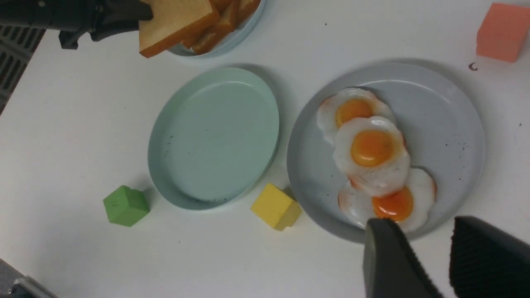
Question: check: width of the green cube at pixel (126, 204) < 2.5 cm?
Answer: No.

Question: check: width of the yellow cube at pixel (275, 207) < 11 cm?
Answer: Yes.

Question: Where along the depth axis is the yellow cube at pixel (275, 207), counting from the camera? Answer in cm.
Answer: It's about 37.1 cm away.

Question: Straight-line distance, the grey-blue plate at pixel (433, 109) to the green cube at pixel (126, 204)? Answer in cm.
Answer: Looks like 36.1 cm.

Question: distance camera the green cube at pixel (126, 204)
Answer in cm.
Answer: Estimated at 45.6 cm.

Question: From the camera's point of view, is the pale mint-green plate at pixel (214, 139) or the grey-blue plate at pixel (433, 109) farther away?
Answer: It's the pale mint-green plate.

